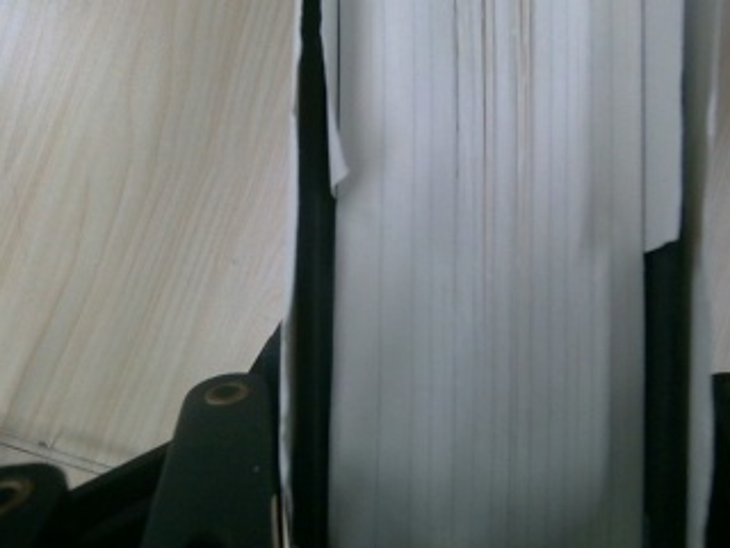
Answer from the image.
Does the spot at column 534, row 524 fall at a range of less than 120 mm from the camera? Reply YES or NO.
YES.
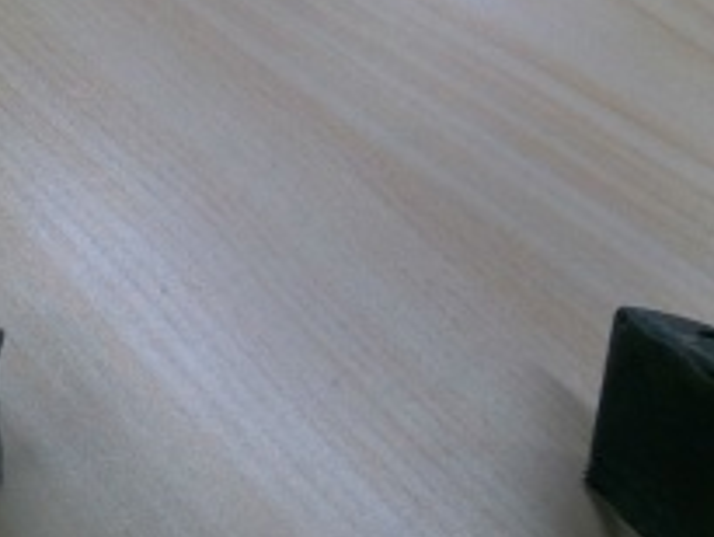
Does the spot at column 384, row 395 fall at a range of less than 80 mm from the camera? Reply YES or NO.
NO.
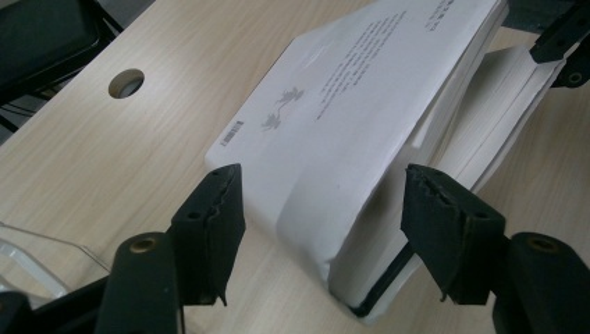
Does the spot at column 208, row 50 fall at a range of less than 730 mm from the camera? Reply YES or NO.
YES.
